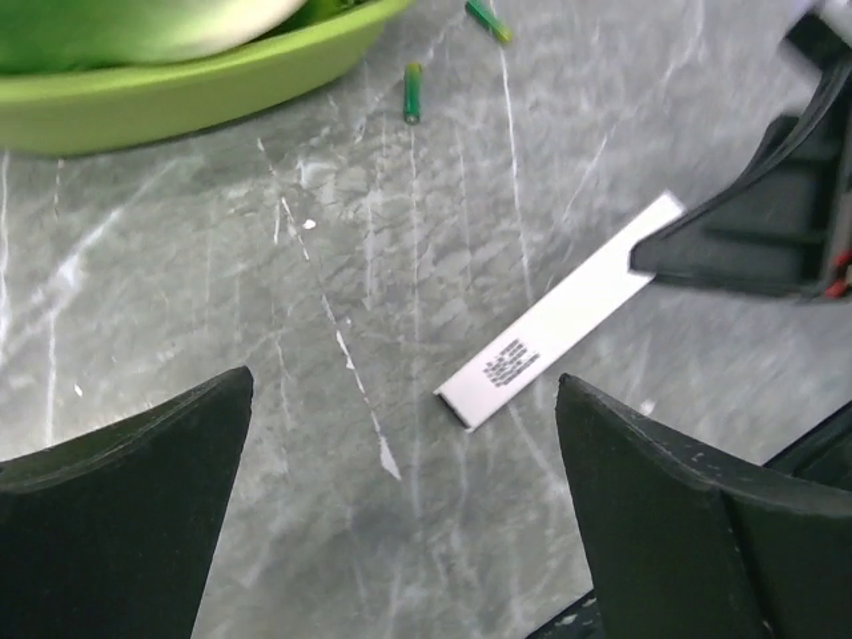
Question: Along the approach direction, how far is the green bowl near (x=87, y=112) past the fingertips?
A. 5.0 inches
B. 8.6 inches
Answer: A

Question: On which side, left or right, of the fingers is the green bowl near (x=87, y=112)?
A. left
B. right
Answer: A

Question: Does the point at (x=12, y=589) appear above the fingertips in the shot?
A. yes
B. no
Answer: B

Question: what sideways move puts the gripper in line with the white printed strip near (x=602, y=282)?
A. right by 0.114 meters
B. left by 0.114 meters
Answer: A

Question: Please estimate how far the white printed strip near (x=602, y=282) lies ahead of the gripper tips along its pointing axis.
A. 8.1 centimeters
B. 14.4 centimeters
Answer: B

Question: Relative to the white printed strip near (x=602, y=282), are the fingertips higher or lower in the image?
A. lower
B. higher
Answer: A

